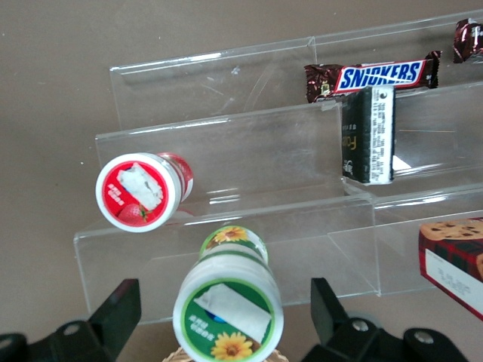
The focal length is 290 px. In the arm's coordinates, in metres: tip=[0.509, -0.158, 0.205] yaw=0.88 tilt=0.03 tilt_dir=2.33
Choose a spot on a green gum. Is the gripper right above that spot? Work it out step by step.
Green gum: pixel (228, 302)
Going straight down, the gripper lands at: (226, 281)
Offset right in the image: about 0.003 m
Offset up in the image: about -0.002 m
Image right, in the arm's axes = (cos(yaw), sin(yaw)) = (cos(0.88), sin(0.88)) = (0.637, 0.771)
Image up, in the arm's axes = (-sin(yaw), cos(yaw)) = (-0.771, 0.637)
Move = offset right * image right + offset up * image up = 0.003 * (0.637, 0.771) + (-0.002) * (-0.771, 0.637) = (0.003, 0.001) m
Target = tip + move = (0.509, -0.158) + (0.003, 0.001) = (0.512, -0.157) m
Distance to move = sqrt(0.003^2 + 0.001^2) = 0.003 m
Lined up (within 0.02 m)? 0.003 < 0.02, so yes
